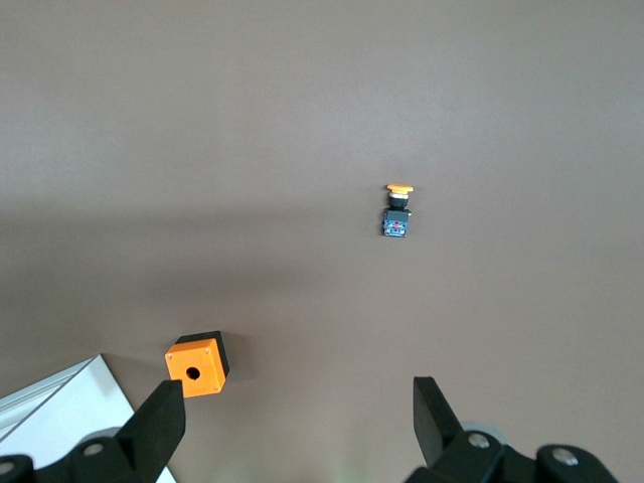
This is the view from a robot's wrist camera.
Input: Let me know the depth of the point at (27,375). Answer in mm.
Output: The point at (27,375) sits about 659 millimetres away.
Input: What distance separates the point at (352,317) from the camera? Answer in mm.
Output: Looks like 641 millimetres.
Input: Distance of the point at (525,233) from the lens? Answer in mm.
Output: 614 millimetres, roughly.
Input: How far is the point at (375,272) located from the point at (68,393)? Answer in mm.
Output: Around 485 millimetres.
